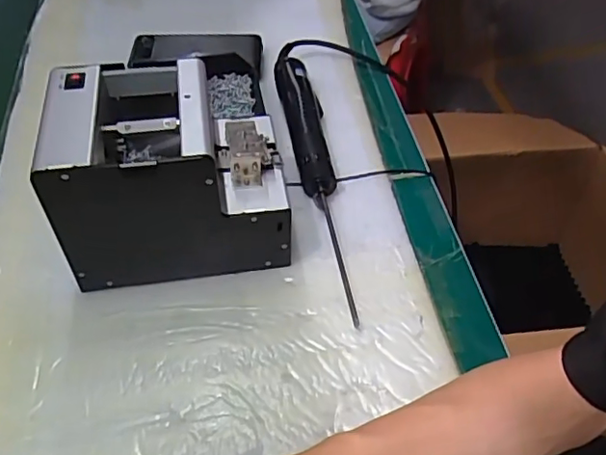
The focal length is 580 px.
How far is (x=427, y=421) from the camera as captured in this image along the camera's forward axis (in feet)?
1.216

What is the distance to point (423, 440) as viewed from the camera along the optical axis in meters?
0.365

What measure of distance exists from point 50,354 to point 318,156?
0.289 m

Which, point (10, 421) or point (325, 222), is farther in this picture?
point (325, 222)

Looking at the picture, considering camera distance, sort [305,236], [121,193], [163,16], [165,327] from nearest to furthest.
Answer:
[121,193] → [165,327] → [305,236] → [163,16]

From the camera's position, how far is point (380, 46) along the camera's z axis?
1320 mm

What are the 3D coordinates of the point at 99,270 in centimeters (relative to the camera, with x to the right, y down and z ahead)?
(-16.6, 3.5, 47.9)

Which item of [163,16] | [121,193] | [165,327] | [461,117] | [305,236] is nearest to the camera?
[121,193]

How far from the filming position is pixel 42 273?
1.667ft

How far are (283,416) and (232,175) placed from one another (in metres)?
0.197

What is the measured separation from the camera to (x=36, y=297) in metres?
0.493

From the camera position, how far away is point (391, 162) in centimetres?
61.3

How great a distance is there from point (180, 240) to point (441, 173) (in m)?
0.757

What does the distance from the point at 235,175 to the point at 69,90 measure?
0.143 metres

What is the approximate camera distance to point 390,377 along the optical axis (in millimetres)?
448

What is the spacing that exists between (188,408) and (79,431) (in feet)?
0.252

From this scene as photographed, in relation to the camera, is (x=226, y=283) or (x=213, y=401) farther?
(x=226, y=283)

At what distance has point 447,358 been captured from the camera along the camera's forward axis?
1.501 ft

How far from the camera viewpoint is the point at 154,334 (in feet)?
1.551

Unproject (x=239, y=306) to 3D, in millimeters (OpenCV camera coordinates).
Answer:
(-54, 67, 493)

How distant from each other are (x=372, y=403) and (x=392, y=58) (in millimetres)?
1019

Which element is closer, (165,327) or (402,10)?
(165,327)

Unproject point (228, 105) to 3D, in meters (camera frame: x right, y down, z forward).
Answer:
(-0.078, -0.128, 0.613)
